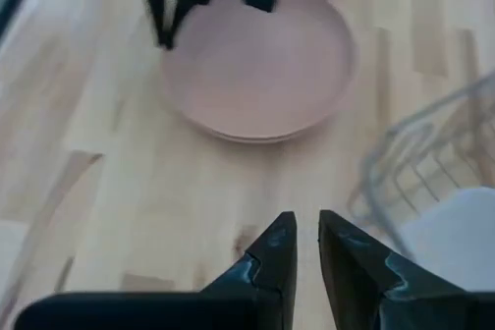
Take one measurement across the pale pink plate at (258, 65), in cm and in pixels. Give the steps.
Real size ≈ 19.7 cm
Opposite edges: (163, 71), (353, 71)
Apparent size = 353 − 163 = 190 px
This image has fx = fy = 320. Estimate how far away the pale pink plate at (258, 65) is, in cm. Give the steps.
Depth = focal length × real size / apparent size = 320 × 19.7 / 190 = 33.2 cm
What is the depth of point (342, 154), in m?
0.334
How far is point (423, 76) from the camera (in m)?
0.381
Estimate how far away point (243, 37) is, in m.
0.348
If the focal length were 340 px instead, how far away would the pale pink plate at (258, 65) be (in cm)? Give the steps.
Depth = focal length × real size / apparent size = 340 × 19.7 / 190 = 35.3 cm
